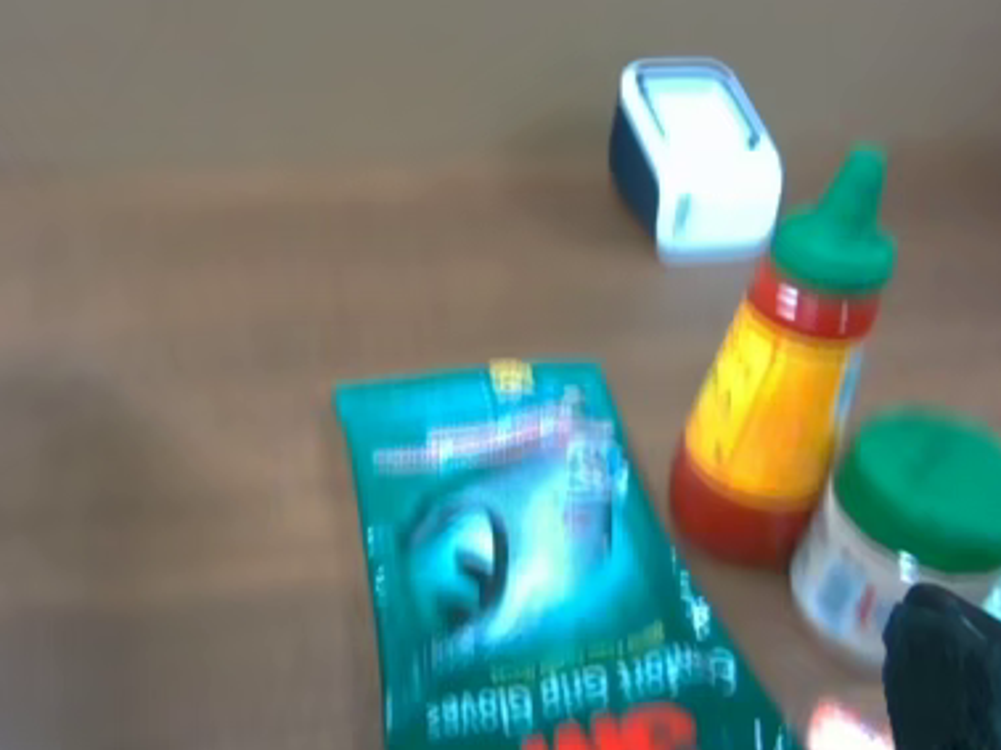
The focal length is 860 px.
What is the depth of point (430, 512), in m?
0.370
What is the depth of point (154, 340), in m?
0.481
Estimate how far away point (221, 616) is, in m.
0.344
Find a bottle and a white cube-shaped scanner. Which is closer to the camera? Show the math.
Bottle: pixel (763, 428), depth ≈ 33.1 cm
White cube-shaped scanner: pixel (692, 155), depth ≈ 56.0 cm
Compare the depths: 33.1 < 56.0
Closer to the camera: bottle
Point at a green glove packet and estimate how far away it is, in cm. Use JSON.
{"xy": [575, 698], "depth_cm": 29.4}
